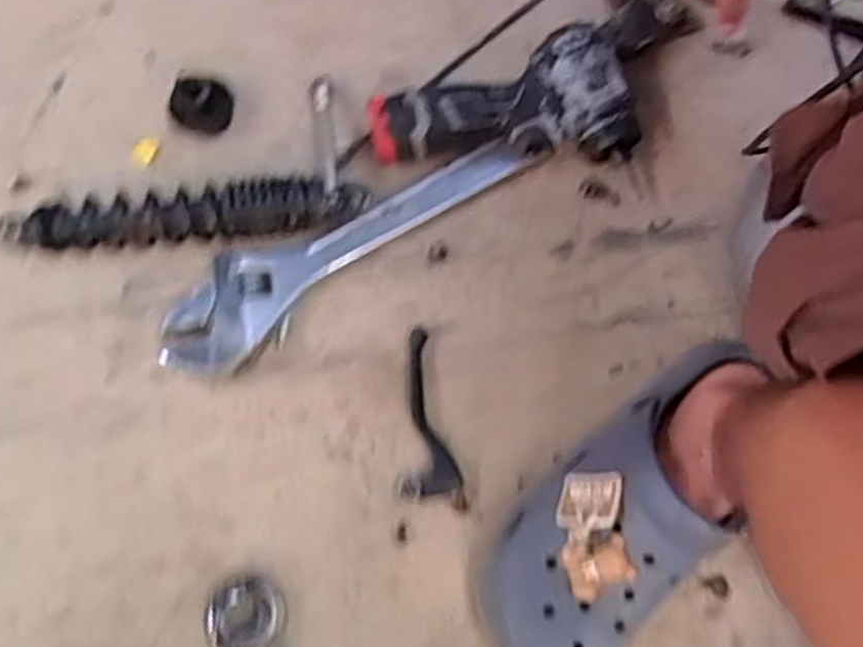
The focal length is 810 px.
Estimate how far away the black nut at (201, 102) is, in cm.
66.2
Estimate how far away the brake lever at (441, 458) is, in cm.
59.9
